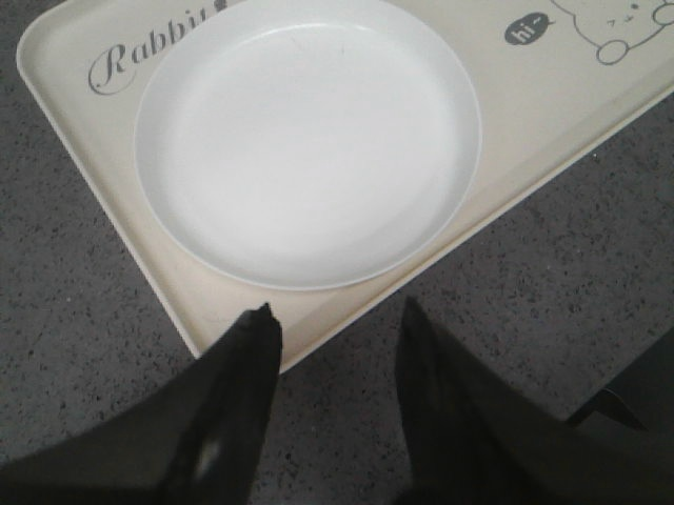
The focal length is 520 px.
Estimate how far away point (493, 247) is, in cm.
27.3
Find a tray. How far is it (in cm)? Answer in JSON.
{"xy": [558, 84], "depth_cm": 30.2}
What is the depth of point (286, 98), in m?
0.305
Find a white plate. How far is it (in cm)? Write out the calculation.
Pixel: (308, 128)
Opposite edges: (136, 144), (479, 144)
Apparent span = 479 − 136 = 343 px
Physical span ≈ 18.3 cm
Distance = focal length × physical span / apparent span = 520 × 18.3 / 343 = 27.7 cm
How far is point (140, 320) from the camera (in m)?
0.266
